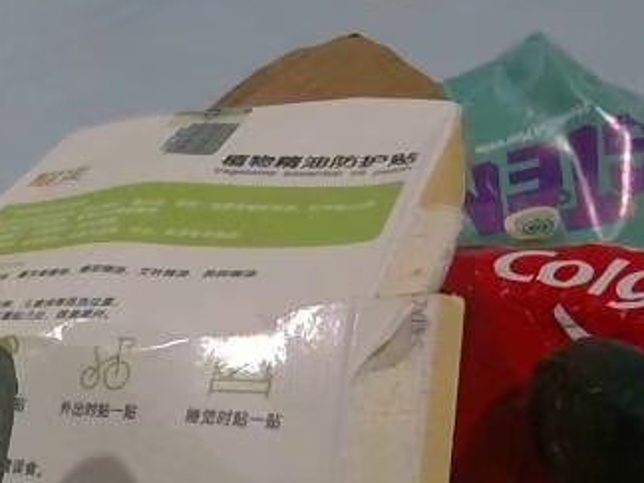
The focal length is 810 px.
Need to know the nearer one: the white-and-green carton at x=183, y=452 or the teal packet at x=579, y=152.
the white-and-green carton
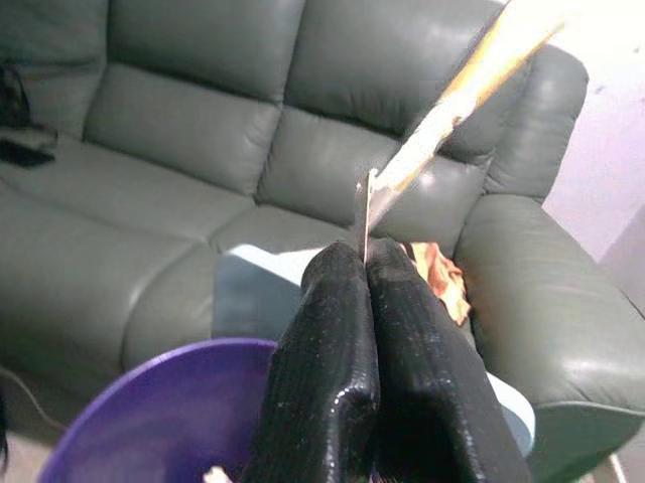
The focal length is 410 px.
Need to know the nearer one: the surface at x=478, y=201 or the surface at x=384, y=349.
the surface at x=384, y=349
